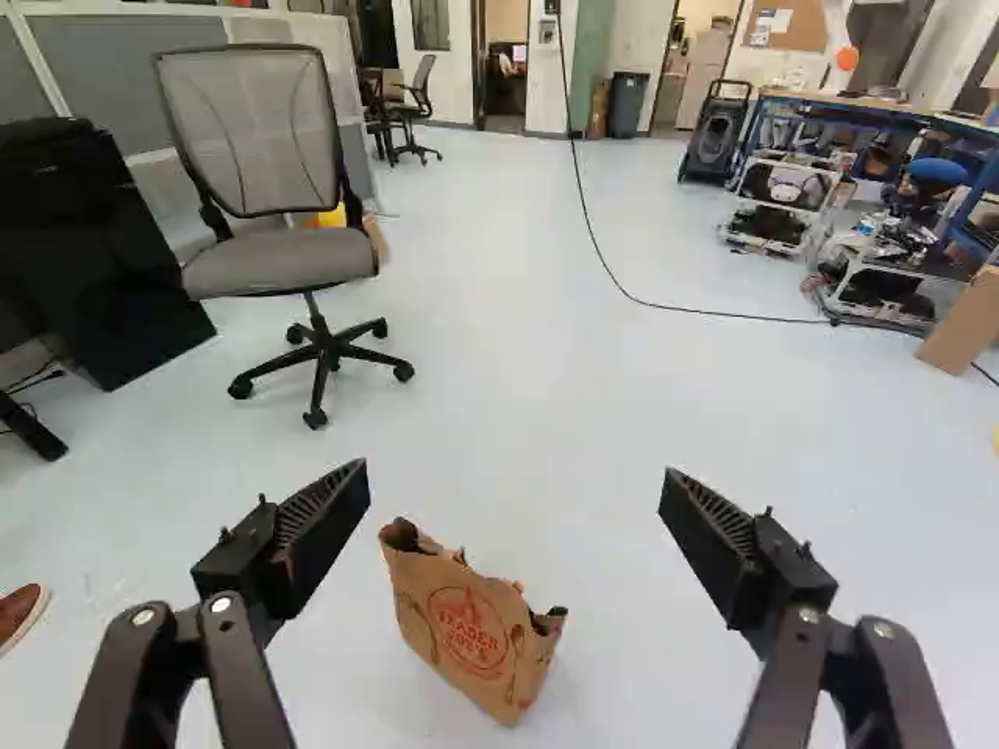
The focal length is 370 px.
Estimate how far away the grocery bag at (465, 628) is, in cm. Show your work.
Real size ≈ 32.1 cm
Endpoints: (392, 586), (545, 674)
Size in pixels = √((545 - 392)² + (674 - 586)²) = 177 px
Depth = focal length · real size / size in pixels = 370 · 32.1 / 177 = 67.1 cm
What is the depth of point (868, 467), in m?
1.30
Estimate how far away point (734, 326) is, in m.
2.00
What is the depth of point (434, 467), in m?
1.23
